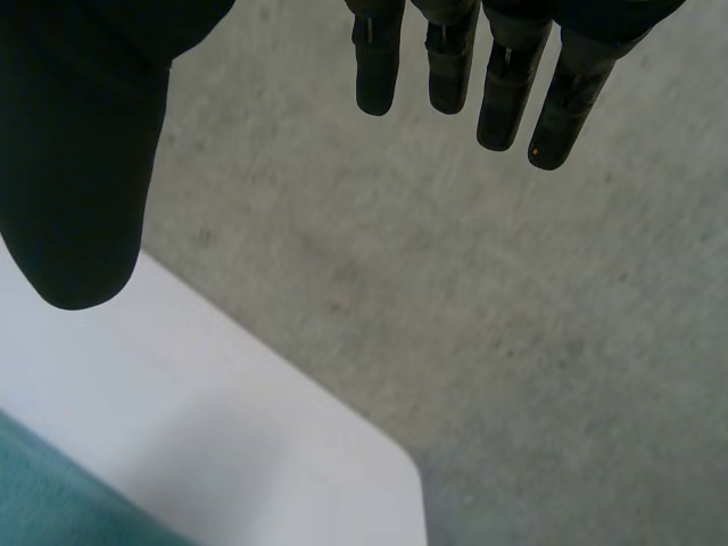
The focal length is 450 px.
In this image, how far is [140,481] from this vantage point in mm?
358

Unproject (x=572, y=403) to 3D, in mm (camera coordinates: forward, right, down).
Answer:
(630, 301, 190)

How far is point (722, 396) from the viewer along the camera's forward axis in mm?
603

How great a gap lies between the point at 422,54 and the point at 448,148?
12.0 cm

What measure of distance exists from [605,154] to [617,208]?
7.2cm

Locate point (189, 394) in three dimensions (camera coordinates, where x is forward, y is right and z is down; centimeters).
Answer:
(47.2, -18.0, 13.2)

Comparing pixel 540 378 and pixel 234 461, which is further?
pixel 540 378

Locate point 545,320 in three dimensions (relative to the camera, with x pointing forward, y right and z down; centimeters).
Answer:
(61.1, 25.3, 7.0)

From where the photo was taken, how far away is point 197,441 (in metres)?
0.427

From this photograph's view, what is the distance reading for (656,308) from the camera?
594mm

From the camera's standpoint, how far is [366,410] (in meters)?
0.658

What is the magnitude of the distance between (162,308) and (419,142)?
38.7cm

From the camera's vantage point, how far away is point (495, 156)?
0.574m

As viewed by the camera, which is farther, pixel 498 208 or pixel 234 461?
pixel 498 208

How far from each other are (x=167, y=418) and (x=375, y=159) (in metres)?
0.385

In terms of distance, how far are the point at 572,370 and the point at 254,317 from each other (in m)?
0.453

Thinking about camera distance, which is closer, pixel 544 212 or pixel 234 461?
pixel 234 461

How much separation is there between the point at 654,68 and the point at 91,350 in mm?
706

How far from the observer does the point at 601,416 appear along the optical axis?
2.067 feet

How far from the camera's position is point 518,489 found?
664 mm

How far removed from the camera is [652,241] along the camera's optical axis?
1.894 feet
